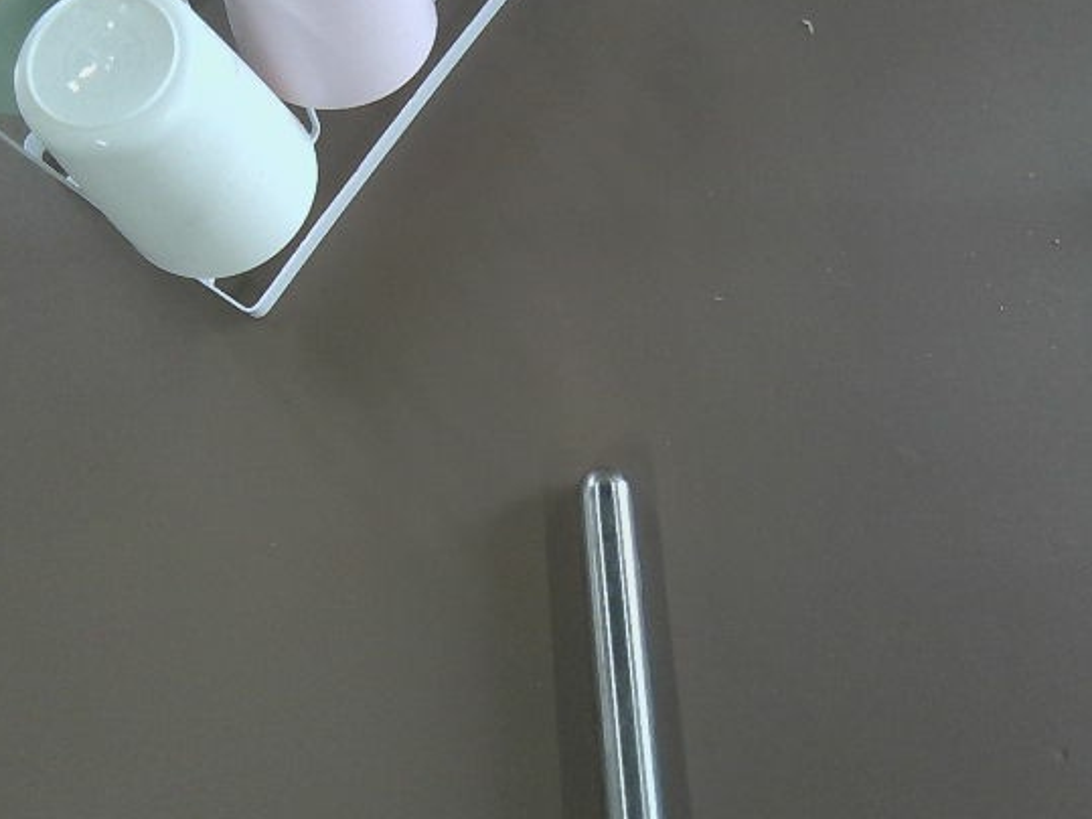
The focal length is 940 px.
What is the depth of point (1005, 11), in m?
0.442
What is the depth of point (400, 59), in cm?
33.4
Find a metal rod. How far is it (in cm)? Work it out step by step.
Pixel: (633, 783)
Edges: (595, 647), (647, 643)
Span in the image = sqrt((647 - 595)^2 + (647 - 643)^2) = 52 px
True span ≈ 2.1 cm
Distance from the camera = focal length * true span / span in the image = 940 * 2.1 / 52 = 38.0 cm
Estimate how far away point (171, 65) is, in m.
0.266
